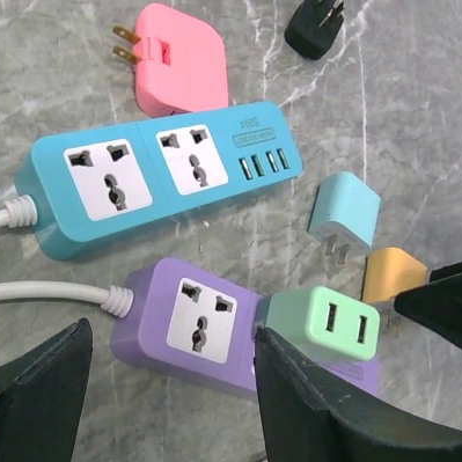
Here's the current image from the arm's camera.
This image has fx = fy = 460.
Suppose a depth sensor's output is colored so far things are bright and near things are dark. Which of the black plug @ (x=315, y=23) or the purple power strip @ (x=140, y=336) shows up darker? The purple power strip.
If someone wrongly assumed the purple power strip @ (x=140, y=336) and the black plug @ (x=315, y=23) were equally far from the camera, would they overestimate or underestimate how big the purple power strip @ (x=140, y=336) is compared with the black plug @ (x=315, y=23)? Overestimate.
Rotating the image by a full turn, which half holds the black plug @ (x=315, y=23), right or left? Right.
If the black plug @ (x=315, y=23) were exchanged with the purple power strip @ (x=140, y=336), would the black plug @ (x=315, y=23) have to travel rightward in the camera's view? No.
